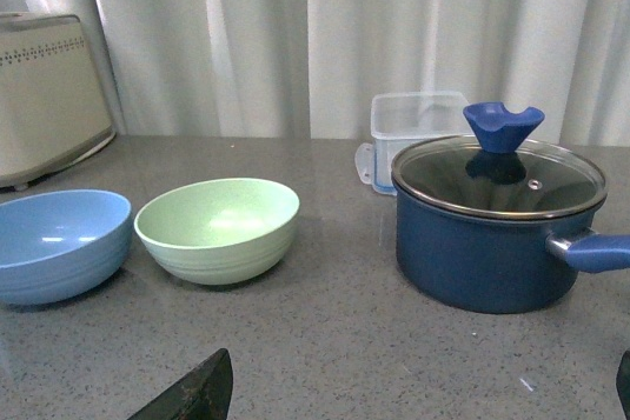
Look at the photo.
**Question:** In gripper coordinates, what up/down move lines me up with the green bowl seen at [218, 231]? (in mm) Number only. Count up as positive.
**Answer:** -136

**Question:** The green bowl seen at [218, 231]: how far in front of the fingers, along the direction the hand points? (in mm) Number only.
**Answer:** 330

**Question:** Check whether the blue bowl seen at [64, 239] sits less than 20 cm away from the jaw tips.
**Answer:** No

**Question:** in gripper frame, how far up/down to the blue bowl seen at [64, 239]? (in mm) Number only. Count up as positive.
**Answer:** -131

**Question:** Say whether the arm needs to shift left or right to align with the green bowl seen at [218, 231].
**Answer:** left

